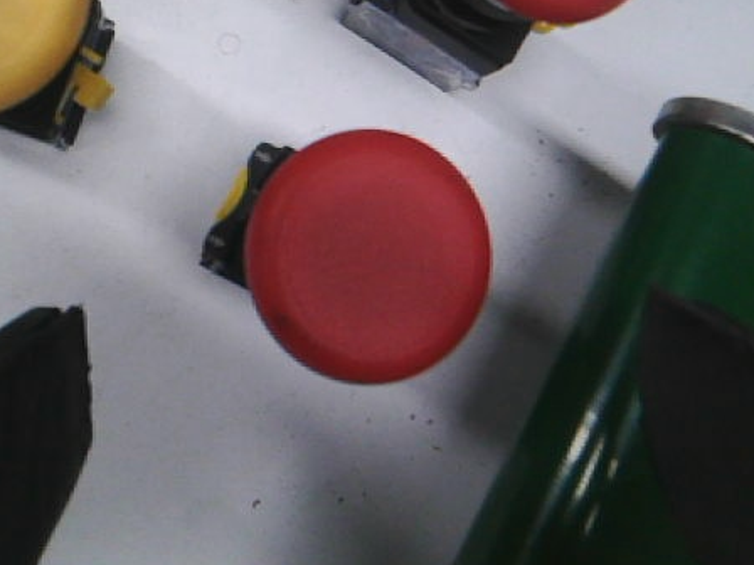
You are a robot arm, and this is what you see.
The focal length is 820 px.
Ignore everything else; how wide is the red button at (367, 234) (centimetres)?
~3.8 centimetres.
How far into the scene is the red button at (367, 234), counting from the camera (centimetres)?
~12.3 centimetres.
